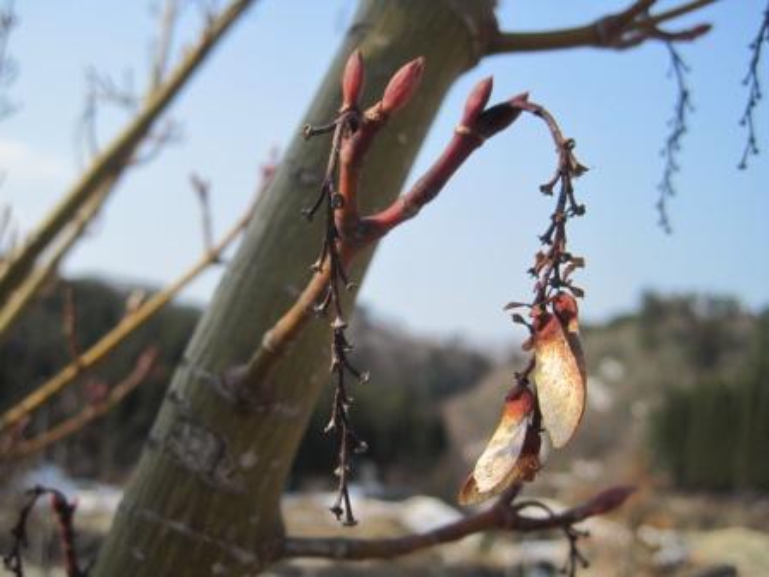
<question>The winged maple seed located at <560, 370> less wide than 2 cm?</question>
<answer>Yes.</answer>
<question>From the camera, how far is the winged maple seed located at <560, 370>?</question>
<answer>Looking through the camera, the winged maple seed located at <560, 370> is about 21.3 cm away.</answer>
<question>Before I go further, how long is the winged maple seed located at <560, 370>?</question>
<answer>Physically, the winged maple seed located at <560, 370> is about 2.3 cm in length.</answer>
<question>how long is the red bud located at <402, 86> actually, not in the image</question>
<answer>Along its longest axis, the red bud located at <402, 86> measures 1.1 cm.</answer>
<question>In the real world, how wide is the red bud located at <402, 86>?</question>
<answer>For the red bud located at <402, 86>, the width is 0.4 cm.</answer>
